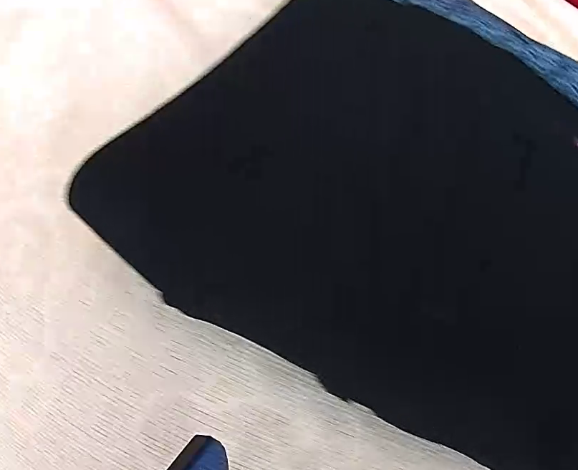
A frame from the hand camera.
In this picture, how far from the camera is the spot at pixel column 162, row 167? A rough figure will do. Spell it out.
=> seventeen centimetres
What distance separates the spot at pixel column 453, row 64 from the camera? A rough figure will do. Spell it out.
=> twenty centimetres
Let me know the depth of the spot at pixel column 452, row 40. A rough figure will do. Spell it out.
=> twenty centimetres
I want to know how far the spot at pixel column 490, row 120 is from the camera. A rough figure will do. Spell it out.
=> nineteen centimetres
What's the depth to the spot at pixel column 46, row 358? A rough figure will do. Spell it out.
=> sixteen centimetres
